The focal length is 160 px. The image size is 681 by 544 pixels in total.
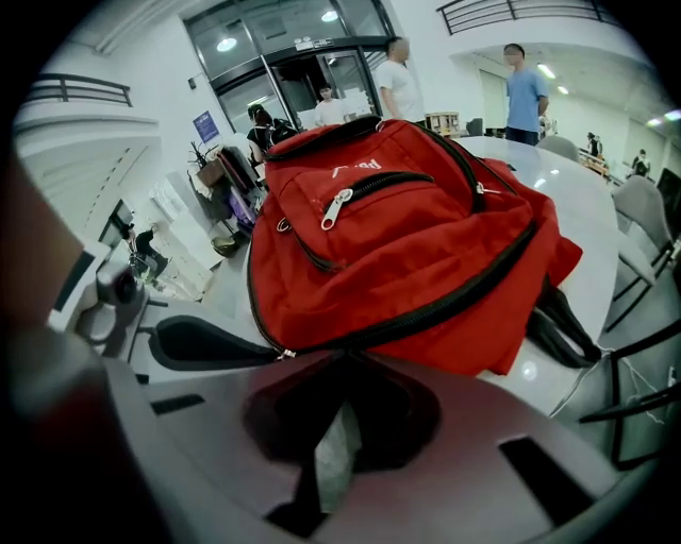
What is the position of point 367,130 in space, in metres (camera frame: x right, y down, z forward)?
(0.033, -0.219, 0.202)

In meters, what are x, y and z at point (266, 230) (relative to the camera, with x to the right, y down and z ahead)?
(-0.125, -0.065, 0.234)

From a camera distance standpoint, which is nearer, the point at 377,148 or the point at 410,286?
the point at 410,286

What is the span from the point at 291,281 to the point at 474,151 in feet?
2.089

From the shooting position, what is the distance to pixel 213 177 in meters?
1.586

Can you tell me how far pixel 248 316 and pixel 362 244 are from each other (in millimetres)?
149

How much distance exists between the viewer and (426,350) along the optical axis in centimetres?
8.9

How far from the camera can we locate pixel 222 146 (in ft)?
5.142

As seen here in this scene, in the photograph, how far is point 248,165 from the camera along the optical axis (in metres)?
1.830

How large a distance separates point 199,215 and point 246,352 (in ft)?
9.661

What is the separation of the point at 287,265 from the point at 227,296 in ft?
6.785

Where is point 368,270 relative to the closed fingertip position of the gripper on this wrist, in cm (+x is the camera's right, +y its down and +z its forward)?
(2.3, -5.3, 0.7)

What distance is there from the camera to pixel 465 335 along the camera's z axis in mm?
82

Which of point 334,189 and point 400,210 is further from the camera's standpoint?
point 334,189

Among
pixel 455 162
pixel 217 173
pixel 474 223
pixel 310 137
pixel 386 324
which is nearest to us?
pixel 386 324

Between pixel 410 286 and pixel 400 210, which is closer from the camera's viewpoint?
pixel 410 286

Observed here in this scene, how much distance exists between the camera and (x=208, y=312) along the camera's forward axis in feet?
0.371

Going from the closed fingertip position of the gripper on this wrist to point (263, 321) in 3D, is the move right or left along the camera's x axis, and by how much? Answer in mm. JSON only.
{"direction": "left", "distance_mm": 64}

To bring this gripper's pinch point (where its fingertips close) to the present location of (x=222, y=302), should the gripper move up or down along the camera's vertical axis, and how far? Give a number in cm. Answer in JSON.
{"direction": "down", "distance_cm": 32.9}

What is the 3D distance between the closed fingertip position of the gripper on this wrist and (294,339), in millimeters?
30

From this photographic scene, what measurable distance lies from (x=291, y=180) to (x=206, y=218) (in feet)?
9.129

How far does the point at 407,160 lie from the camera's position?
18.1cm

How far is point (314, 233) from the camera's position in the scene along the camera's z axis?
0.502ft

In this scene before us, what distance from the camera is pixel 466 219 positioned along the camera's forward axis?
5.18 inches

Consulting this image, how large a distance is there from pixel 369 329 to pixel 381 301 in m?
0.022

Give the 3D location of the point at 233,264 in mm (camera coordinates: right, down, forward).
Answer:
(-1642, -103, 2068)

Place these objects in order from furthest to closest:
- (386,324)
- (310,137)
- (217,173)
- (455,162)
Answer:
(217,173), (310,137), (455,162), (386,324)
